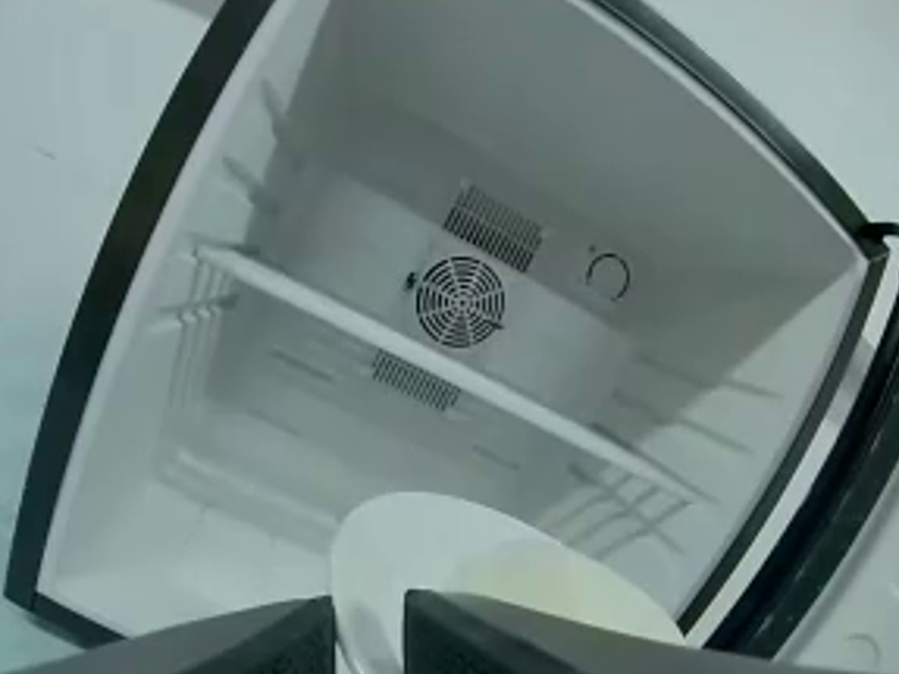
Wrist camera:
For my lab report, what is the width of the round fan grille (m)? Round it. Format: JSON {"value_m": 0.08}
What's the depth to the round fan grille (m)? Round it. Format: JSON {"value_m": 0.41}
